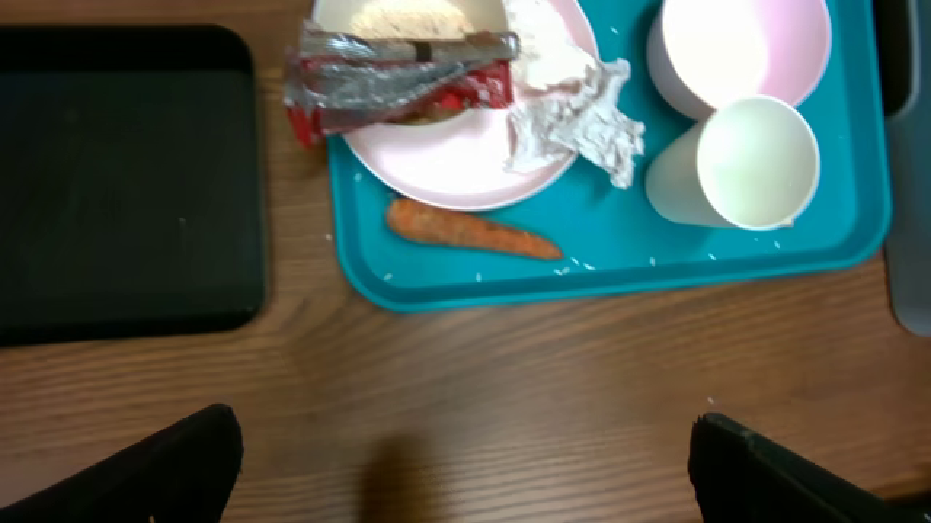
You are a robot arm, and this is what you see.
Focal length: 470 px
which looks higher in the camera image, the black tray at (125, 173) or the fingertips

the black tray at (125, 173)

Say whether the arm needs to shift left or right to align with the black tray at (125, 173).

left

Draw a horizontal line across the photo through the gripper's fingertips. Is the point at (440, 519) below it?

yes

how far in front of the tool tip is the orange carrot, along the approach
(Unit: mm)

219

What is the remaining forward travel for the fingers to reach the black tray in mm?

232

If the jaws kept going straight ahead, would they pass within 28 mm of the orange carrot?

no

